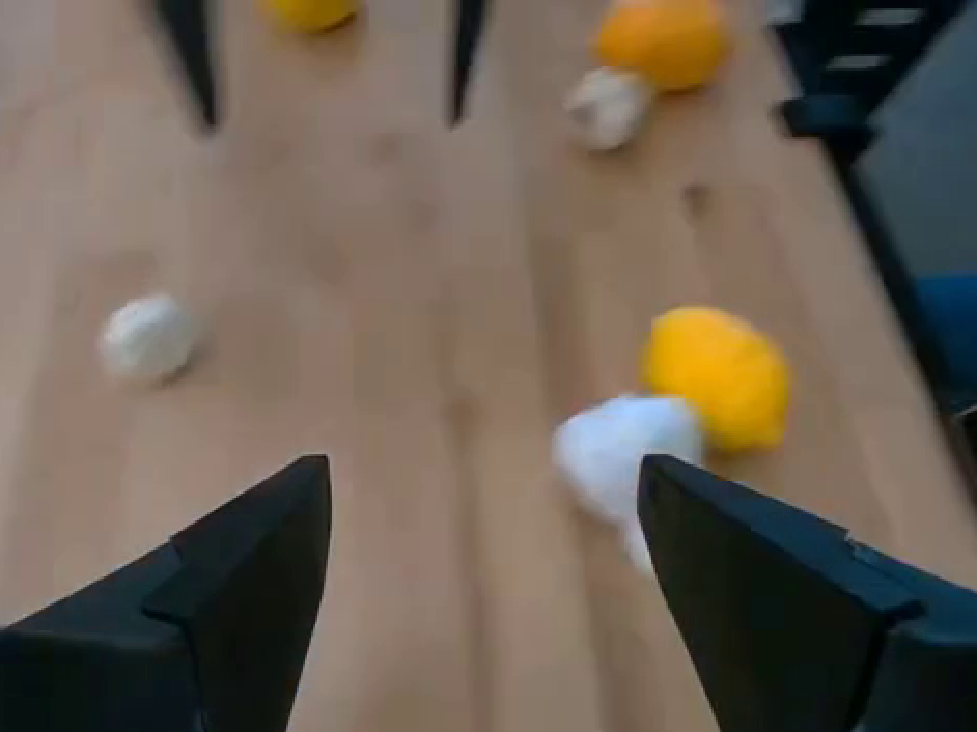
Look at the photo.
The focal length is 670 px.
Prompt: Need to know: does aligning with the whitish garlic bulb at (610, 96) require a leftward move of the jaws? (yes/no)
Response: No

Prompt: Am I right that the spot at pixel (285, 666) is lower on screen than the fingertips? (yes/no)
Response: Yes

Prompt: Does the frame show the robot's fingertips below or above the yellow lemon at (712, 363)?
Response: Below

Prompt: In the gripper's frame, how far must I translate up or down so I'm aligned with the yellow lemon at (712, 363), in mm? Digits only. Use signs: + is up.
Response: -32

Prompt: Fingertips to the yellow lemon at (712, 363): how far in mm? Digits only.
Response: 197

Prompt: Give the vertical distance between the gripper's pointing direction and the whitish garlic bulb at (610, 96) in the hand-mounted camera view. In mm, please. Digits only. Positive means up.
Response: +76

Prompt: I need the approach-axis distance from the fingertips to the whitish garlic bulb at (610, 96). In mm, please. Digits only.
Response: 287

